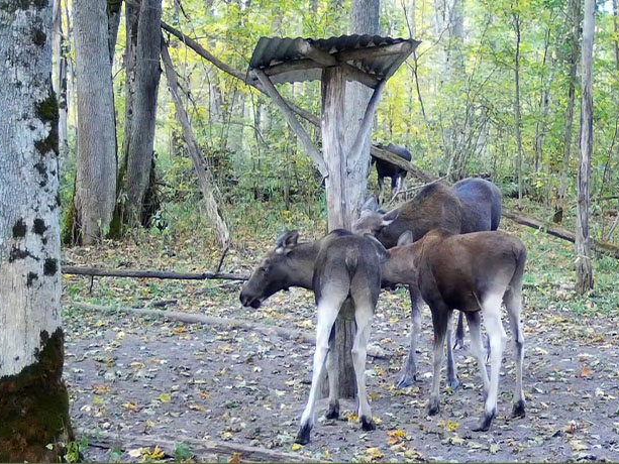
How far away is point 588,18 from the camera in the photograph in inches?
448

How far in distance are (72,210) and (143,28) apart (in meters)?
4.09

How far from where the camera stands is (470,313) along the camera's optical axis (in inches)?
294

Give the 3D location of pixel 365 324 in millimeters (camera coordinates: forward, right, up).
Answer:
(6905, 514, -856)

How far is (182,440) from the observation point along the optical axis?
5.92 m

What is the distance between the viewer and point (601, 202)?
18334 millimetres

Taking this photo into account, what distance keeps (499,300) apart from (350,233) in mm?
1523

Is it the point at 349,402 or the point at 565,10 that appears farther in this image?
the point at 565,10

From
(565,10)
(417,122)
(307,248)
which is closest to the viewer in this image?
(307,248)

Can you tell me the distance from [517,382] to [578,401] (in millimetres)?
832

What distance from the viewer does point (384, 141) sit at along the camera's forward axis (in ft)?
69.2

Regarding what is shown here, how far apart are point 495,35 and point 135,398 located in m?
14.6

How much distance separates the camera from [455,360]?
30.4 ft

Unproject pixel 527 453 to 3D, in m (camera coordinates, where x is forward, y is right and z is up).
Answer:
(6.11, 1.79, -1.82)

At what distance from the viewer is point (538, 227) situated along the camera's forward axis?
15.0 m

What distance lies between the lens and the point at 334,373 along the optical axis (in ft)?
23.8

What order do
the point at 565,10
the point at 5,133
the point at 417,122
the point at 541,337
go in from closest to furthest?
the point at 5,133 → the point at 541,337 → the point at 565,10 → the point at 417,122

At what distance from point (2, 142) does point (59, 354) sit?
1.62 m

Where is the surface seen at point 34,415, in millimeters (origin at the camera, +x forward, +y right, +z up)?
(5513, -2021, -1349)

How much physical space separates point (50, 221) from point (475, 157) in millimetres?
15954

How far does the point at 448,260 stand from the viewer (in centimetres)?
719

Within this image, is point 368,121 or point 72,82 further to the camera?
point 72,82

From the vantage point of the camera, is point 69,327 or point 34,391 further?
point 69,327
